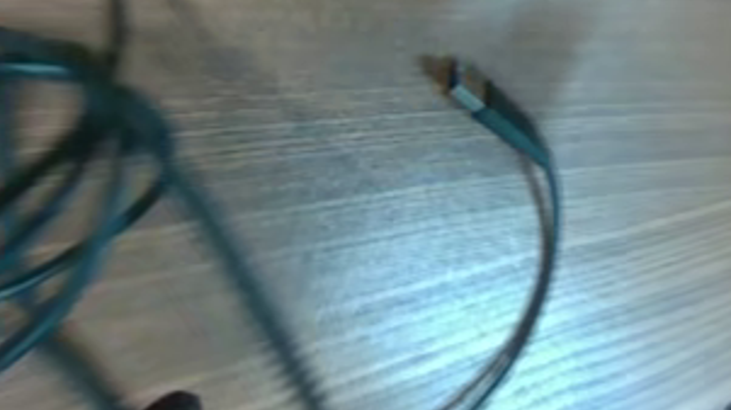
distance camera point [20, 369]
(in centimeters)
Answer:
approx. 21.2cm
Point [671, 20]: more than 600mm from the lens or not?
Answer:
nope
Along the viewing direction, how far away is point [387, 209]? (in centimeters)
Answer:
approx. 25.3cm
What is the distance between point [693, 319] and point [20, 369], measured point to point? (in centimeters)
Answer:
approx. 28.5cm
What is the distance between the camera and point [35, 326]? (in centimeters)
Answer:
approx. 21.0cm
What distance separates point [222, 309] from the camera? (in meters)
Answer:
approx. 0.235m
